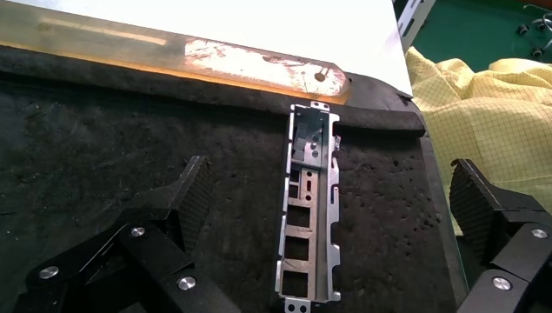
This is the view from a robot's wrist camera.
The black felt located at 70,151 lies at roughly 23.3 cm from the camera.
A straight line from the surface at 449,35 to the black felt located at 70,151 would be 222.4 cm long.
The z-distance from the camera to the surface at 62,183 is 22.1 cm.
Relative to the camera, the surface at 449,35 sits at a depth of 204.0 cm.
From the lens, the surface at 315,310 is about 21.0 cm away.
